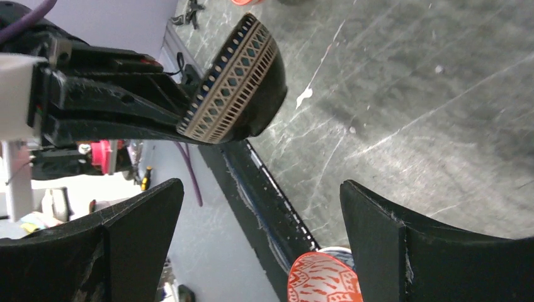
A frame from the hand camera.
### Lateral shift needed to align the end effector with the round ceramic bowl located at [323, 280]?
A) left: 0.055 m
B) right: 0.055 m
B

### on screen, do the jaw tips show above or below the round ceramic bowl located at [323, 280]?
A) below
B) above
B

